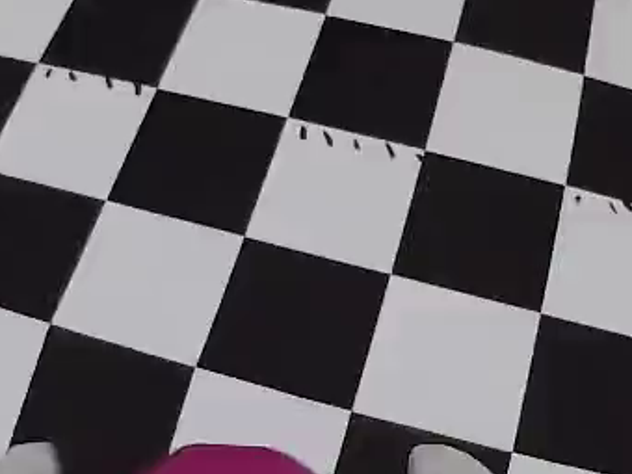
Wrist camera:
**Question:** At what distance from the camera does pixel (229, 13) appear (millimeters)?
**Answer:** ~153 mm.

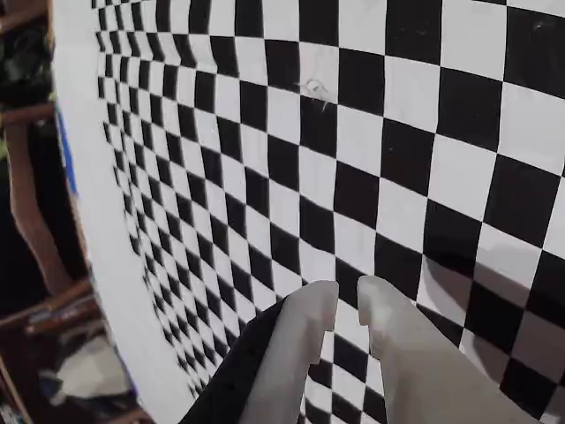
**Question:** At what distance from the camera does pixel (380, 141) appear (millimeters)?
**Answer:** ~151 mm.

